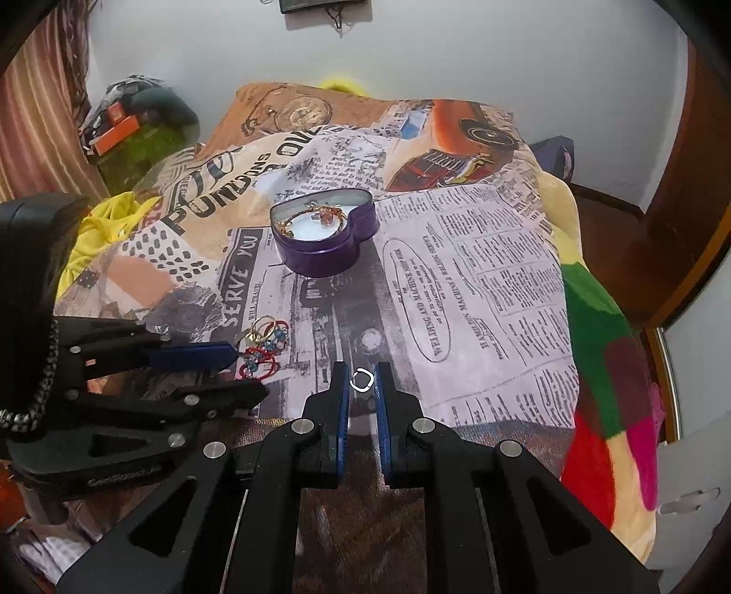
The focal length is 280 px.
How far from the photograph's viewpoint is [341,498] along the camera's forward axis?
0.112 m

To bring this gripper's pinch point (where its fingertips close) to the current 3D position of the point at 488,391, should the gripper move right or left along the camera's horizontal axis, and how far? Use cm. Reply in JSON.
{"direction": "right", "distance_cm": 7.3}

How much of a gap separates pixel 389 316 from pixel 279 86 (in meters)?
0.711

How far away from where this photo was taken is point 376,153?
0.341 metres

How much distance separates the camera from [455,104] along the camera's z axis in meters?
0.578

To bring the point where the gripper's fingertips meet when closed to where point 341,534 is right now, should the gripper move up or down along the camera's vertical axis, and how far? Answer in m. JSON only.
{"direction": "down", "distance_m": 0.072}

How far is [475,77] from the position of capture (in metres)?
0.934

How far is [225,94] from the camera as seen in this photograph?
1.145m

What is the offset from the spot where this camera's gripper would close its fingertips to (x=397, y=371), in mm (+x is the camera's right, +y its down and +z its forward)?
(23, 4, 31)

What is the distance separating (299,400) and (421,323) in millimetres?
90

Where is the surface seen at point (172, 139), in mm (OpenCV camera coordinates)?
(-1135, -1003, 1239)

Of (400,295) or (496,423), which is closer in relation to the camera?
(496,423)

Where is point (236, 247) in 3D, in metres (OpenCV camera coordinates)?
(-0.121, -0.055, 0.263)

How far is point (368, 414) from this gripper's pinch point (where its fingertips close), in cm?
2.8

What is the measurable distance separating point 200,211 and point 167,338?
17.7 centimetres

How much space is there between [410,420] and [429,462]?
1.7 centimetres

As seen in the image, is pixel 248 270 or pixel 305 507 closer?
pixel 305 507

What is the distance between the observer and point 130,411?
82 millimetres

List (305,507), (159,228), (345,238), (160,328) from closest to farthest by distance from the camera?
(305,507), (160,328), (345,238), (159,228)

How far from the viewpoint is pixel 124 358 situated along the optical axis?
0.119 metres

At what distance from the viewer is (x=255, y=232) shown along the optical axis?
0.284 meters

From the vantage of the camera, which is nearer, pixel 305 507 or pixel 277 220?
pixel 305 507

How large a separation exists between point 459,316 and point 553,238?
17.4cm

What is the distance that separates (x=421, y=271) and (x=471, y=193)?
15.0 centimetres

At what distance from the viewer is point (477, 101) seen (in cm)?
103.4

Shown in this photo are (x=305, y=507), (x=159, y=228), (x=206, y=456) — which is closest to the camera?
(x=206, y=456)

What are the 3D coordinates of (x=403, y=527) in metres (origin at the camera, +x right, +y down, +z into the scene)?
(0.022, 0.107, 0.102)
